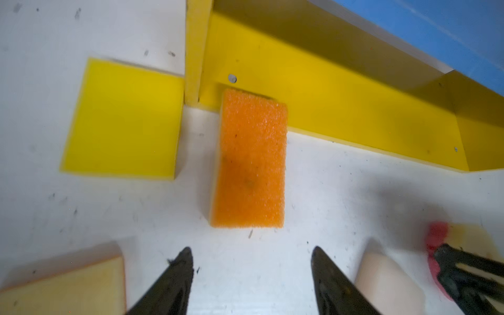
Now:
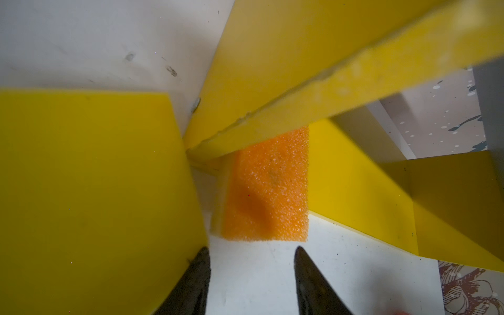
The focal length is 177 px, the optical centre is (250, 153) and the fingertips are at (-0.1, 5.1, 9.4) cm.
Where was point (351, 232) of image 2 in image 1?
[358, 149]
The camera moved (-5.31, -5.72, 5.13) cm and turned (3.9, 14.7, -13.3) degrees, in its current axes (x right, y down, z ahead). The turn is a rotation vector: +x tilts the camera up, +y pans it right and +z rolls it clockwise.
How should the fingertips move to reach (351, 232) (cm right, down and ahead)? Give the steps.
Same point in image 1: (358, 149)
Lens distortion: small, but non-square pixels can throw off triangulation
Depth by eye: about 23.3 cm
Right of the camera: about 13.3 cm
Down from the camera: about 9.7 cm
Offset = (right, down, depth) - fingertips = (13.3, 9.7, 23.3) - (-0.1, 5.1, 9.4) = (13.4, 4.6, 13.9) cm
Is that point where the fingertips would close? no
